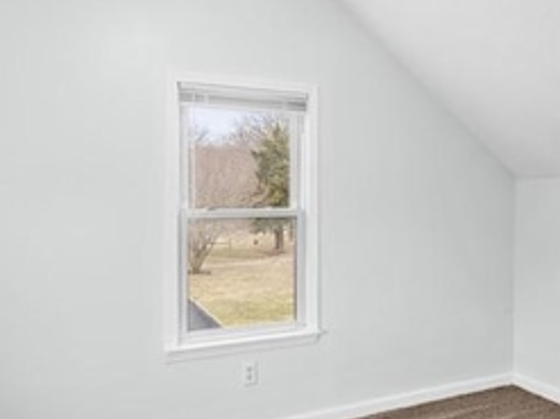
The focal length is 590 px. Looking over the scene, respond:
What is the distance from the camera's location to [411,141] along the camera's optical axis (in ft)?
11.9

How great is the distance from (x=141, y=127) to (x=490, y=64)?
71.4 inches

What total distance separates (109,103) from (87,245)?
694 millimetres

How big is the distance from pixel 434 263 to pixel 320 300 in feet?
2.68

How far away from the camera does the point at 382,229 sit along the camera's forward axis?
358 cm

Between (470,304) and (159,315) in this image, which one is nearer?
(159,315)

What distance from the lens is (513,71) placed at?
288 cm

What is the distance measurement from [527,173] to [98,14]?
272cm

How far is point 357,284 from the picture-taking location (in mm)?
3535

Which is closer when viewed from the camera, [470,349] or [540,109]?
[540,109]

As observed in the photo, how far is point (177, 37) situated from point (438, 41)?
4.45 feet

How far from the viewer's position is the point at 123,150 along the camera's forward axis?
3076 millimetres

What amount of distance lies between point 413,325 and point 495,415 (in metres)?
0.73

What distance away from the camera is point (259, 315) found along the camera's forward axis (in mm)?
3476

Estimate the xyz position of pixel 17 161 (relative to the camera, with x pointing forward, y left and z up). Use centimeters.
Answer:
(292, 113, 22)

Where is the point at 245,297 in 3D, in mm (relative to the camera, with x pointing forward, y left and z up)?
(3458, 158, -502)

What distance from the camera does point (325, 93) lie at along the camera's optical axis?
135 inches

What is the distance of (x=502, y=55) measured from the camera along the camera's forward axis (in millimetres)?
2824

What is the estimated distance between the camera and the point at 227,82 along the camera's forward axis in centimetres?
323

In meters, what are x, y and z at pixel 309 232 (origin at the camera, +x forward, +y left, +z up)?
(3.44, -0.20, -0.13)
